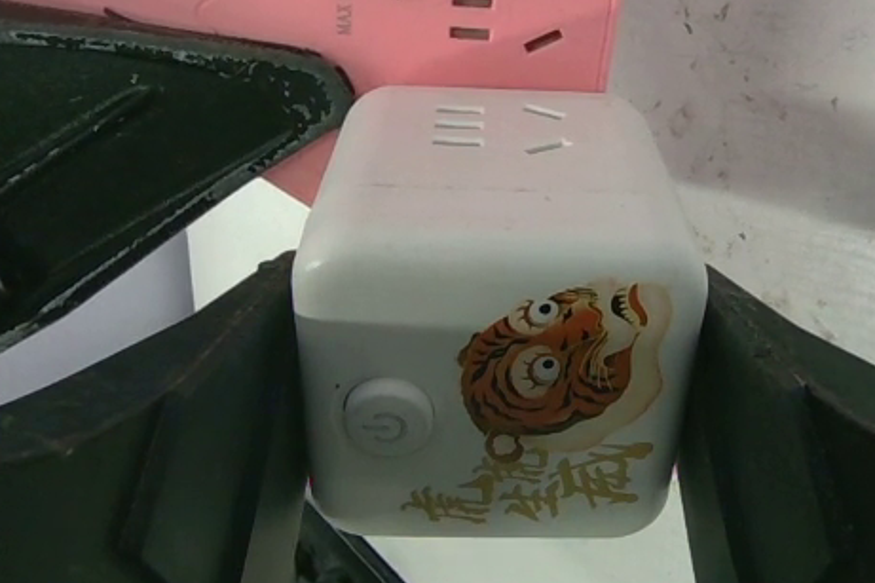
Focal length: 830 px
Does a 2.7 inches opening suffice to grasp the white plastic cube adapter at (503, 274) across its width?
yes
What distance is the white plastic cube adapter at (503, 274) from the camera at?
Its depth is about 4.2 inches.
